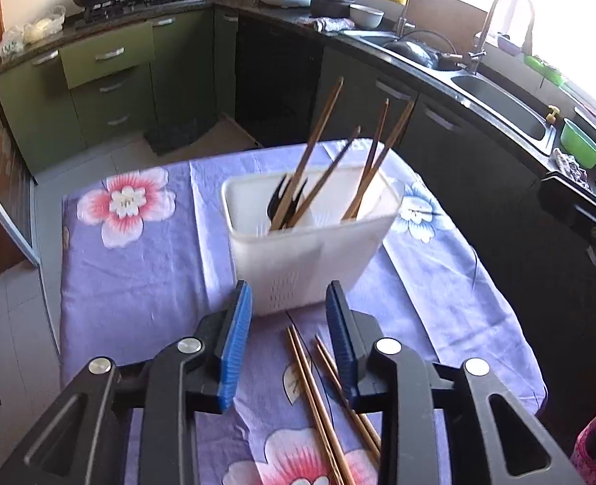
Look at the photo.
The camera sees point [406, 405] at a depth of 2.4 in.
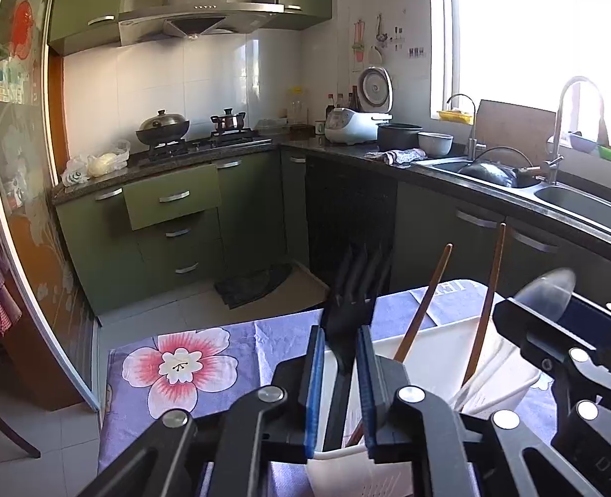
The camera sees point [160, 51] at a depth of 60.5 in.
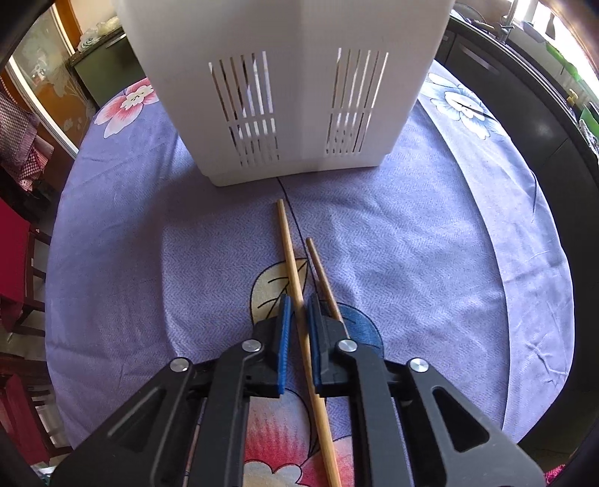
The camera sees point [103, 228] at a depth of 5.8 in.
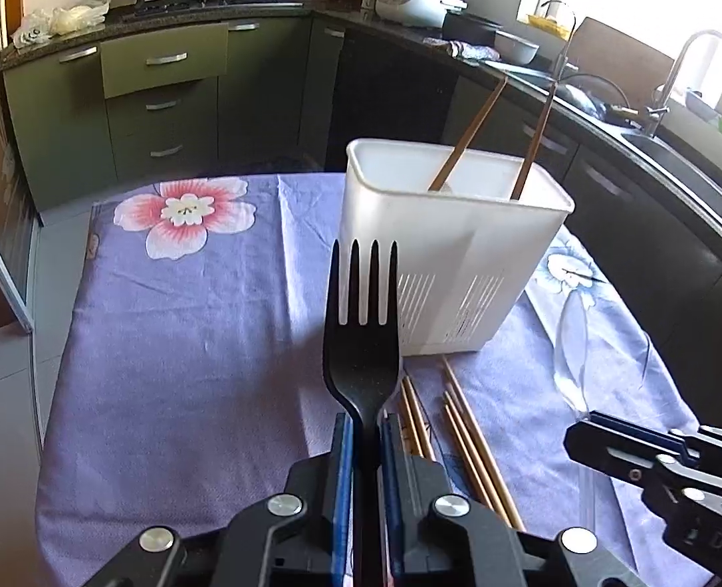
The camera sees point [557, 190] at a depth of 9.9 in.
